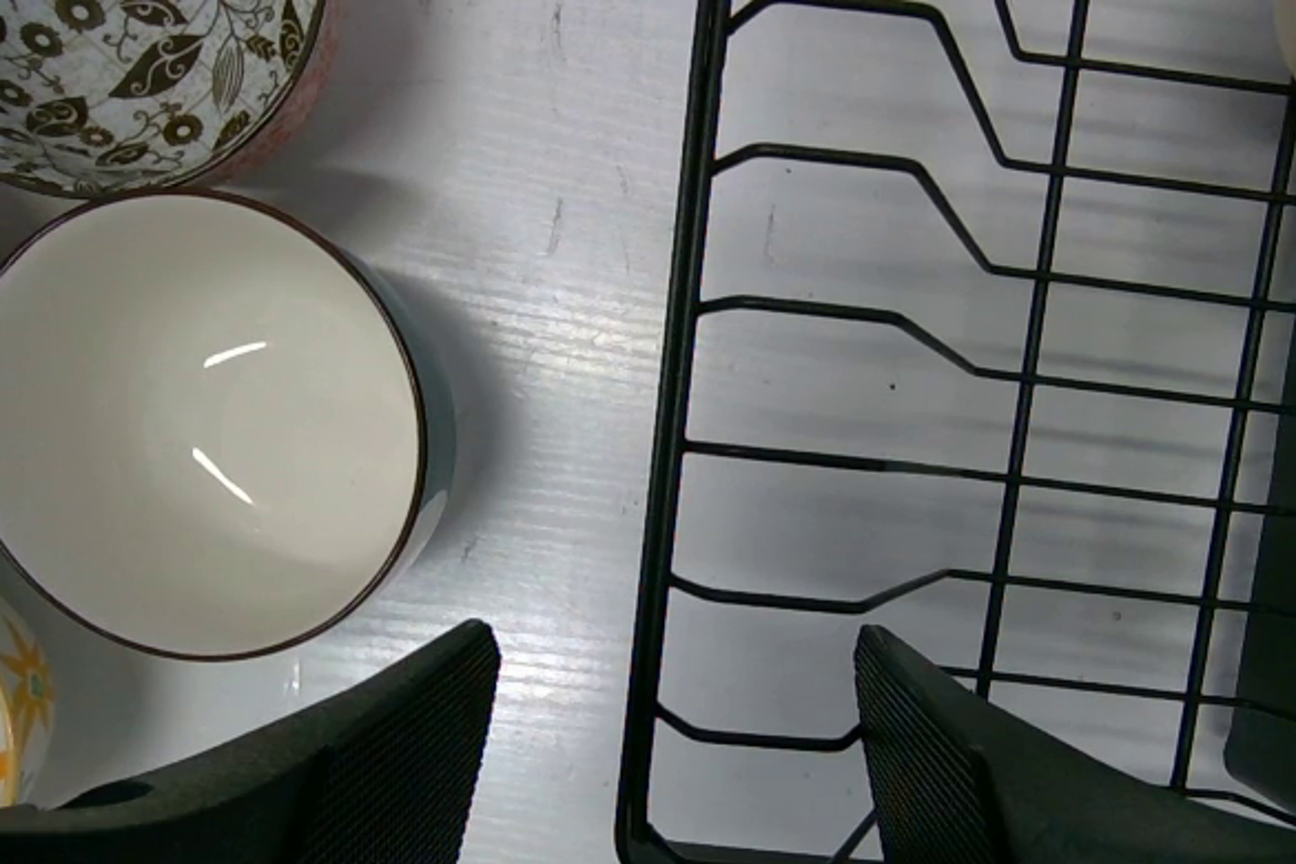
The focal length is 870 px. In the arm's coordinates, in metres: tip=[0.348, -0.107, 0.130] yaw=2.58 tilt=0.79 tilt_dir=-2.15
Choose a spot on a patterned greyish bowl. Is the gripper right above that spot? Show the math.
Patterned greyish bowl: at (125, 94)
Spot straight below the gripper: (680, 558)
Offset right in the picture: about -0.159 m
Offset up in the picture: about 0.133 m
Picture right, in the arm's axes = (cos(yaw), sin(yaw)) = (cos(2.58), sin(2.58)) = (-0.846, 0.533)
Picture up, in the arm's axes = (-sin(yaw), cos(yaw)) = (-0.533, -0.846)
Move = offset right * picture right + offset up * picture up = -0.159 * (-0.846, 0.533) + 0.133 * (-0.533, -0.846) = (0.064, -0.197) m
Goal = tip + move = (0.348, -0.107) + (0.064, -0.197) = (0.412, -0.304) m
Length of the move = sqrt(0.064^2 + (-0.197)^2) = 0.207 m
Lined up (within 0.02 m)? 0.207 >= 0.02, so no
